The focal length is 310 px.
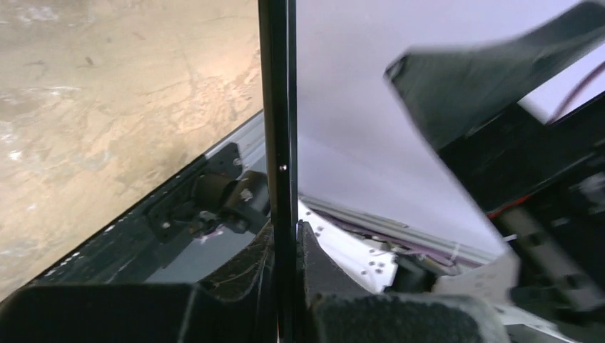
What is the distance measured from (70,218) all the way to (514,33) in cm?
62.4

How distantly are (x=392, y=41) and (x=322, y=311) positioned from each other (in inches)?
22.20

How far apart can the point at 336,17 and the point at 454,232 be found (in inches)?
19.98

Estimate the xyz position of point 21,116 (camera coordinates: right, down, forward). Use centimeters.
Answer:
(-25.9, -5.2, 27.4)

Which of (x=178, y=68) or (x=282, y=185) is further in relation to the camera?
(x=178, y=68)

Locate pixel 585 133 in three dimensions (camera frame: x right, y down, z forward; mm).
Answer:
(135, -19, 147)

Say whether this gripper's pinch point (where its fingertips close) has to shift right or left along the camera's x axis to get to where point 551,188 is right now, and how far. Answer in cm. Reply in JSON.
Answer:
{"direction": "right", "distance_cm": 13.8}

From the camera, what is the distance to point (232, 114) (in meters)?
0.538

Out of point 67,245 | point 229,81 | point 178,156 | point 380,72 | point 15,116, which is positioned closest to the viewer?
point 15,116

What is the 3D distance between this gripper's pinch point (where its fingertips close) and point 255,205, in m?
0.277

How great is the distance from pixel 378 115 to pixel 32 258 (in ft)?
1.826

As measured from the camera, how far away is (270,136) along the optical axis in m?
0.084

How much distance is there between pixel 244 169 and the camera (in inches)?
23.64

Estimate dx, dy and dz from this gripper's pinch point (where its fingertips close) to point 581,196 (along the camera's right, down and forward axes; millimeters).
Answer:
(149, -13, 7)

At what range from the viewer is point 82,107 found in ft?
1.041

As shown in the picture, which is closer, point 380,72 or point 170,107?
point 170,107

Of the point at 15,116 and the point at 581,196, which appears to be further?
the point at 15,116

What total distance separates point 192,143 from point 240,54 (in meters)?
0.173

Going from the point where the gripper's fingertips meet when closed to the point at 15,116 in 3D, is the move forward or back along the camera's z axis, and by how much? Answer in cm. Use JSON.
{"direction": "forward", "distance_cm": 12.2}

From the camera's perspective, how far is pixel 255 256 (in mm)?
95

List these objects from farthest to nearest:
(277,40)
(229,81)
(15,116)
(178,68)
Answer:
(229,81) > (178,68) > (15,116) > (277,40)

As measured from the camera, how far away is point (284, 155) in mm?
87

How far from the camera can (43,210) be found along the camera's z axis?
1.017 feet

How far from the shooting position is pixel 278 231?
0.331 feet

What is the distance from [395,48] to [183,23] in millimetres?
339

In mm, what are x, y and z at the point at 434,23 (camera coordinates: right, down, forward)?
(199, -236, 478)

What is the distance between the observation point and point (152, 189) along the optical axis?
0.425 metres
